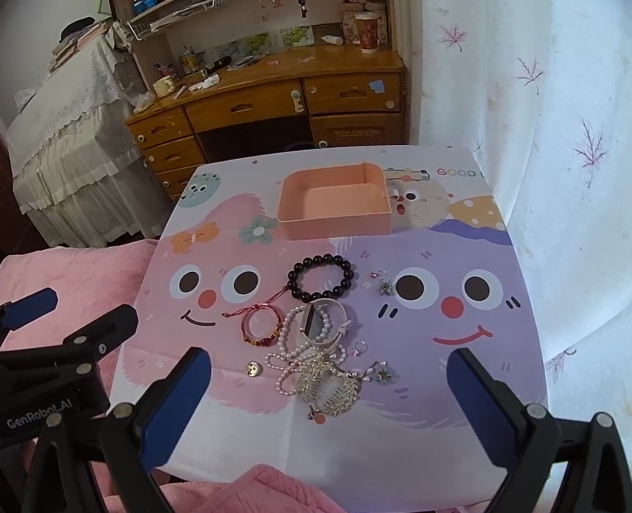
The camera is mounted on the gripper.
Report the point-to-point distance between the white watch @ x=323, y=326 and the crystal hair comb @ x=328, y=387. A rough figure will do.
~8cm
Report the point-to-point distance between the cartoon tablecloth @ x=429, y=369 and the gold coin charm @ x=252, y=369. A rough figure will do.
~23cm
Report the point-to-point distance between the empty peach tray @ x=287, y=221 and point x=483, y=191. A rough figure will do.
~37cm
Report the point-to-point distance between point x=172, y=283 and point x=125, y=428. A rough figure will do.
~45cm
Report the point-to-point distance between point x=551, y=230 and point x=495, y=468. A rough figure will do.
~30cm
